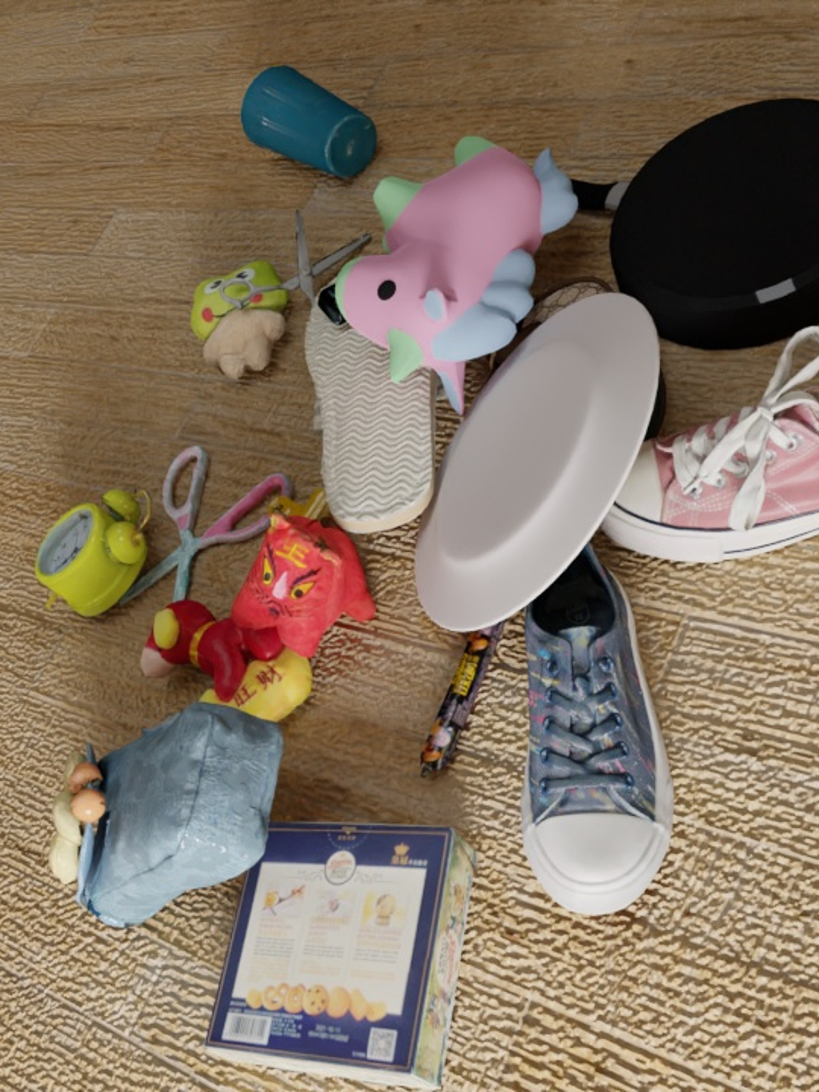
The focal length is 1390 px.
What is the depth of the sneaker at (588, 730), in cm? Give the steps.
Edges: (588, 546), (586, 916)
Real span parallel to the image plane ≈ 21.5 cm
Span in pixels = √((588 - 586)² + (916 - 546)²) = 370 px
Distance = focal length × real span / span in pixels = 1390 × 21.5 / 370 = 80.8 cm
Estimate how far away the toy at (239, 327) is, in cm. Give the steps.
Edges: (240, 267), (240, 379)
Real span parallel to the image plane ≈ 9.6 cm
Span in pixels = 379 - 267 = 112 px
Distance = focal length × real span / span in pixels = 1390 × 9.6 / 112 = 119.1 cm
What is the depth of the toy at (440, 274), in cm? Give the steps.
Edges: (502, 148), (393, 381)
Real span parallel to the image plane ≈ 18.6 cm
Span in pixels = √((502 - 393)² + (381 - 148)²) = 257 px
Distance = focal length × real span / span in pixels = 1390 × 18.6 / 257 = 100.6 cm
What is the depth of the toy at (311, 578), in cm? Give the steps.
Edges: (252, 562), (374, 615)
Real span parallel to the image plane ≈ 9.2 cm
Span in pixels = √((374 - 252)² + (615 - 562)²) = 133 px
Distance = focal length × real span / span in pixels = 1390 × 9.2 / 133 = 96.2 cm
